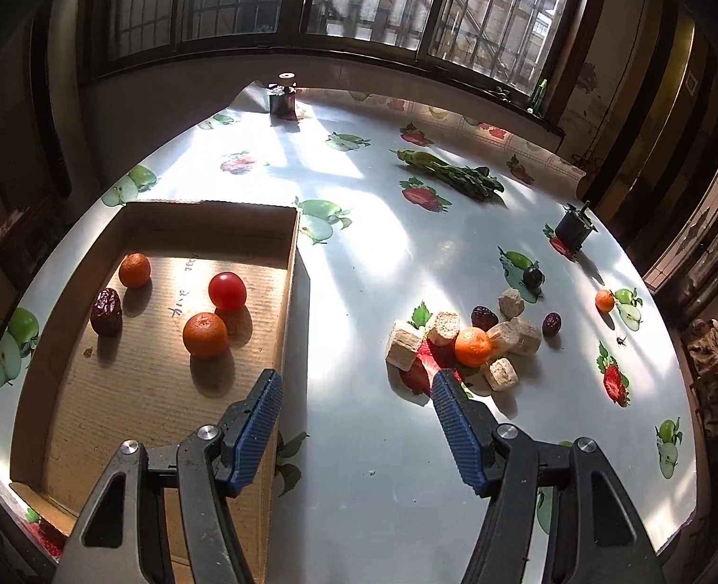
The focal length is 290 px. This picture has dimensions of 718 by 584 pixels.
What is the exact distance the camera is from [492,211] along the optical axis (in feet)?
1.34

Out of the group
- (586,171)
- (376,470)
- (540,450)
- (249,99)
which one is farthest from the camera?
(586,171)

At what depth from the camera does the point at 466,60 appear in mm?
933

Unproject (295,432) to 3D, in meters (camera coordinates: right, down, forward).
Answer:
(-0.041, 0.090, 0.169)

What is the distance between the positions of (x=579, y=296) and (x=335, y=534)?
0.40 m

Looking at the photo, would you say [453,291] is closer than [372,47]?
Yes

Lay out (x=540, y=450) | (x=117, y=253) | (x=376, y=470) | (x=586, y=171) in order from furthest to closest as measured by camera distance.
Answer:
(x=586, y=171), (x=117, y=253), (x=376, y=470), (x=540, y=450)

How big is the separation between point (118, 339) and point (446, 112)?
0.69m

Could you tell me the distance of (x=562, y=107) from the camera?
89.8 cm

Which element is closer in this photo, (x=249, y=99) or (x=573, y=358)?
(x=573, y=358)

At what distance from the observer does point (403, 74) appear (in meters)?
0.94

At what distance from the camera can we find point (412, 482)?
0.16 m

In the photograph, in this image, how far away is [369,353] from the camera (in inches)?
8.56

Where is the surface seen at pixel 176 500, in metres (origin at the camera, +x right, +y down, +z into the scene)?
(-0.113, 0.128, 0.117)

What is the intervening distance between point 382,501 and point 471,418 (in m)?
0.12

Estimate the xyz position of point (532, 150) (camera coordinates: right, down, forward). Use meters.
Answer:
(0.414, -0.339, 0.544)

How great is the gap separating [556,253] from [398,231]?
0.28 metres

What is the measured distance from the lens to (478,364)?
0.21 m

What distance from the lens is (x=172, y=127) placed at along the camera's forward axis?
109.4cm

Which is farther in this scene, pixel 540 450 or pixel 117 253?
pixel 117 253

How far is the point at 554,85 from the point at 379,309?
4.686ft

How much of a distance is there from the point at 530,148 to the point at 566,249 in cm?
30.6

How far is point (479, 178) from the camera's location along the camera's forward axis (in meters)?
0.42
